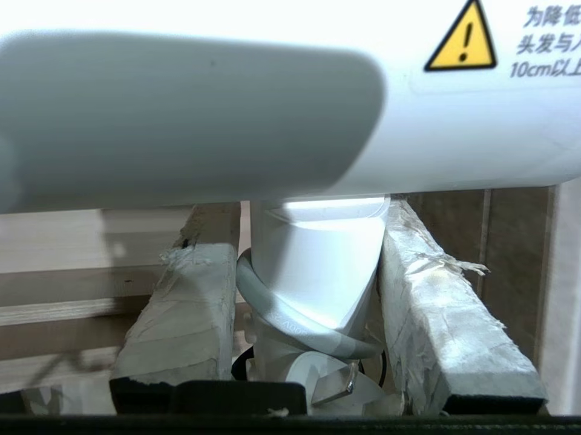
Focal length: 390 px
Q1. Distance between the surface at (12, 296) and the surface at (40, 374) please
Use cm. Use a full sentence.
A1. The straight-line distance between the surface at (12, 296) and the surface at (40, 374) is 11.3 centimeters.

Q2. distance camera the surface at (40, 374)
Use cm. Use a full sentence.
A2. The surface at (40, 374) lies at roughly 27.0 centimeters from the camera.

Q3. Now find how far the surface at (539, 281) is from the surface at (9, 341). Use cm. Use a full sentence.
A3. The direct distance between the surface at (9, 341) and the surface at (539, 281) works out to 40.6 centimeters.

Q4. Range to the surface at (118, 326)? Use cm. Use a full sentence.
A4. Relative to the camera, the surface at (118, 326) sits at a depth of 33.6 centimeters.

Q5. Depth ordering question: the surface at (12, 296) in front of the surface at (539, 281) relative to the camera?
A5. nope

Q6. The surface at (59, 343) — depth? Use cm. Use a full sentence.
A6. The camera is separated from the surface at (59, 343) by 30.4 centimeters.

